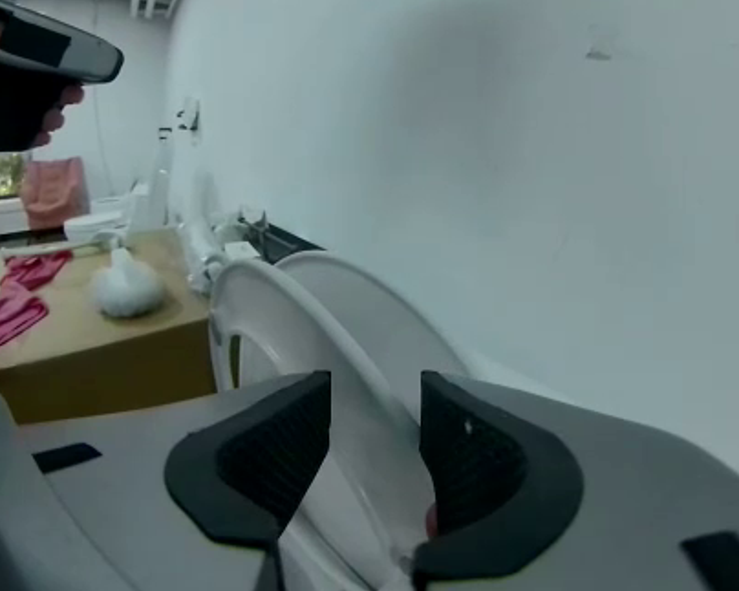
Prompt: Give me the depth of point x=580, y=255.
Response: approx. 24.2 cm

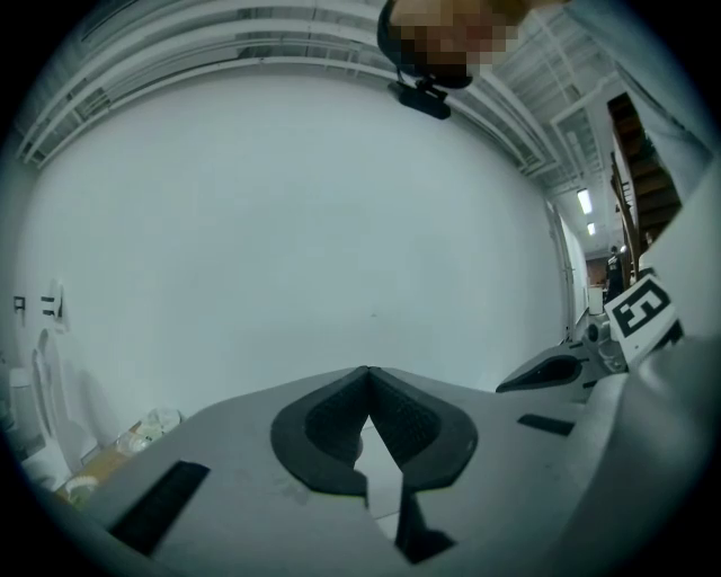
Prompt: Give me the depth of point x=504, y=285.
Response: approx. 80.9 cm

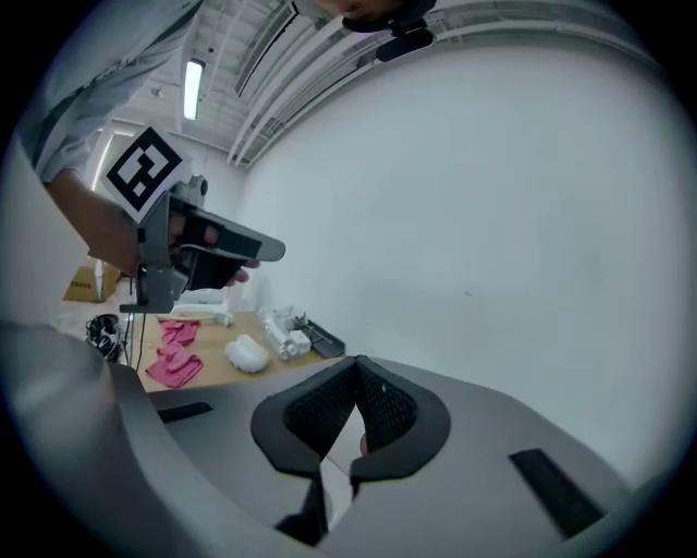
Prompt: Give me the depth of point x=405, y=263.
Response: approx. 54.3 cm

